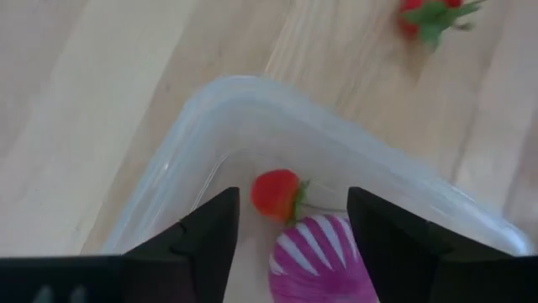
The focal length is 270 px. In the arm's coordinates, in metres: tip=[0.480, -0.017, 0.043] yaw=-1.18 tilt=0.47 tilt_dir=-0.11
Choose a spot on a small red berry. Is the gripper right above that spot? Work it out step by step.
Small red berry: pixel (276, 194)
Going straight down, the gripper lands at: (274, 194)
Offset right in the picture ≈ 0.002 m
Offset up in the picture ≈ 0.000 m
Picture right, in the arm's axes = (cos(yaw), sin(yaw)) = (cos(-1.18), sin(-1.18)) = (0.381, -0.925)
Picture up, in the arm's axes = (-sin(yaw), cos(yaw)) = (0.925, 0.381)
Move = offset right × picture right + offset up × picture up = 0.002 × (0.381, -0.925) + 0.000 × (0.925, 0.381) = (0.001, -0.002) m
New position = tip + move = (0.480, -0.017) + (0.001, -0.002) = (0.481, -0.019) m
Distance to move = √(0.001² + (-0.002)²) = 0.002 m
Lined up (within 0.02 m)? 0.002 < 0.02, so yes
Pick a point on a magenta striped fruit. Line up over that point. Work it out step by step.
Magenta striped fruit: pixel (324, 256)
Going straight down, the gripper lands at: (274, 194)
Offset right in the picture ≈ 0.015 m
Offset up in the picture ≈ -0.026 m
Picture right, in the arm's axes = (cos(yaw), sin(yaw)) = (cos(-1.18), sin(-1.18)) = (0.381, -0.925)
Picture up, in the arm's axes = (-sin(yaw), cos(yaw)) = (0.925, 0.381)
Move = offset right × picture right + offset up × picture up = 0.015 × (0.381, -0.925) + (-0.026) × (0.925, 0.381) = (-0.018, -0.024) m
New position = tip + move = (0.480, -0.017) + (-0.018, -0.024) = (0.462, -0.041) m
Distance to move = √((-0.018)² + (-0.024)²) = 0.030 m
Lined up before the move (within 0.02 m)? 0.030 ≥ 0.02, so no
